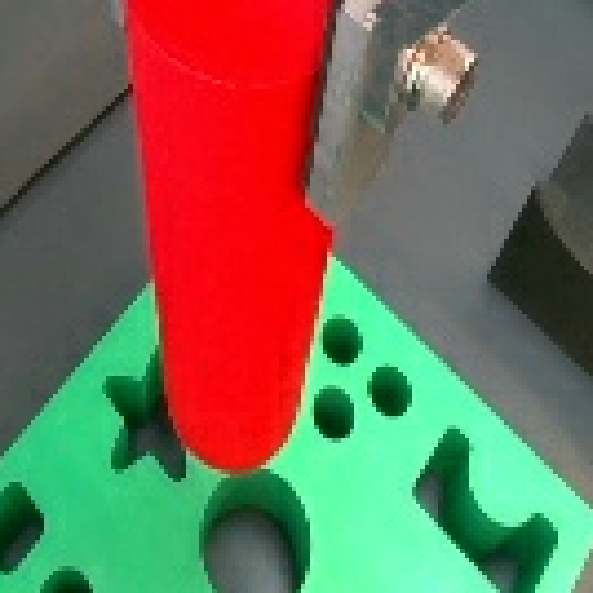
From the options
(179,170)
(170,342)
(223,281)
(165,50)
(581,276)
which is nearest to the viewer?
(165,50)

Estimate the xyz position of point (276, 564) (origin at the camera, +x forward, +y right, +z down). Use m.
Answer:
(0.387, -0.012, 0.108)

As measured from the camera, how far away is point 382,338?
389 mm

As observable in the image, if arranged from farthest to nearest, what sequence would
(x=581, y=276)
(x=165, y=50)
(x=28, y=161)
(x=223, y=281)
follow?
(x=28, y=161) > (x=581, y=276) > (x=223, y=281) > (x=165, y=50)

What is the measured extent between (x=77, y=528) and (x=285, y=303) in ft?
0.658

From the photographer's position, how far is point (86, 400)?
355 mm

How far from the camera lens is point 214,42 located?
12.5cm

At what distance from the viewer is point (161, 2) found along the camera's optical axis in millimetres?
127

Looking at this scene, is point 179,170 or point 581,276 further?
point 581,276

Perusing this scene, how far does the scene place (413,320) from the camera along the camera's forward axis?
45.4 centimetres

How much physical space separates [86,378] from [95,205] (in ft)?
0.423

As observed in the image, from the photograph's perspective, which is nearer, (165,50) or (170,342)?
(165,50)

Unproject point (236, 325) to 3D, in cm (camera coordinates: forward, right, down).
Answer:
(18.1, -1.6, 0.5)

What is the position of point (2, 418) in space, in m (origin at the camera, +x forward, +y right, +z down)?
(0.397, -0.174, 0.055)

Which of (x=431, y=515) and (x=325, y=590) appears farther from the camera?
(x=431, y=515)

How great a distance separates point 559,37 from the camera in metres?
0.564

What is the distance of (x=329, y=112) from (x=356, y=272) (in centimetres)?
33.8

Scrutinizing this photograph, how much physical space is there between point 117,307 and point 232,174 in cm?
31.0

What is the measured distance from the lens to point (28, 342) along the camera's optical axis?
0.416 meters

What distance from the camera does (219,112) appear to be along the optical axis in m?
0.127

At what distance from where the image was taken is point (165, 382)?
24.2 centimetres

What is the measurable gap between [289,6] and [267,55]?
0.010m

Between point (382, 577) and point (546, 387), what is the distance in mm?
163
